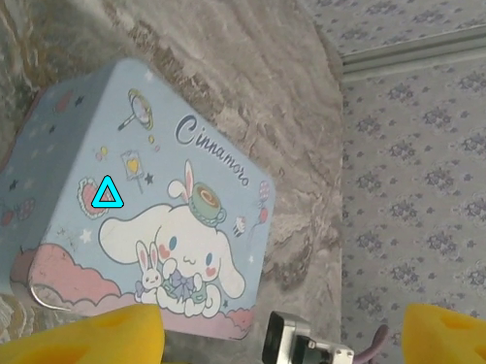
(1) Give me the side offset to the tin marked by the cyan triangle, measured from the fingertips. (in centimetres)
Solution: left: 8 centimeters
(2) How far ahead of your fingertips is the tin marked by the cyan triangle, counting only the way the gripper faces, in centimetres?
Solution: 9 centimeters
